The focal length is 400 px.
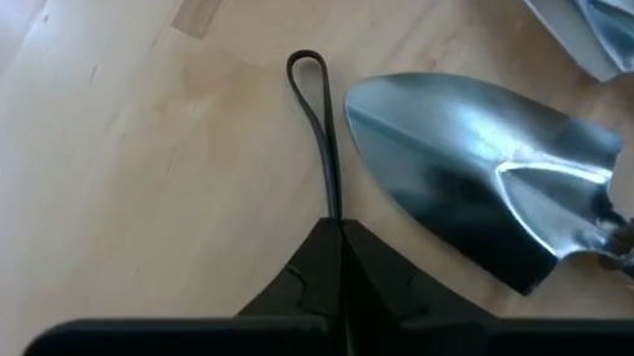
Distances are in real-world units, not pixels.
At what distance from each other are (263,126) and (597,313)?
0.317ft

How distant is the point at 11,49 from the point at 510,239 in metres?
0.152

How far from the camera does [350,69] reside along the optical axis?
110 millimetres

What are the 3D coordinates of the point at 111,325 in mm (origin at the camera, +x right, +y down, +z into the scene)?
(-18, 13, 35)

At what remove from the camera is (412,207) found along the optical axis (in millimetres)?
103

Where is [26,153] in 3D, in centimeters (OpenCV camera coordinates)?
(-8.7, -0.7, 11.5)

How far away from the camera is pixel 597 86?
0.105 m

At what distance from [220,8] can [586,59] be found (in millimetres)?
97

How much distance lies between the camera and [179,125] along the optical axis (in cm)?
11.2

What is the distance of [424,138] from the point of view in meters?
0.101

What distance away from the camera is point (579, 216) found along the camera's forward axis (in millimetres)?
93

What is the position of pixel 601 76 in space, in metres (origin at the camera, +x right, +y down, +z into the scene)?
(0.068, -0.024, 0.096)

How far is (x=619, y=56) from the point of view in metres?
0.096

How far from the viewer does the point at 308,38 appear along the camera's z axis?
0.112 m

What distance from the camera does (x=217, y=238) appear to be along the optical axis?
109 millimetres

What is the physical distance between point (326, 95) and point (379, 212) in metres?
0.034

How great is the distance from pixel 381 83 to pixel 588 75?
54mm

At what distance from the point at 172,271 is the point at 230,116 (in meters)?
0.046
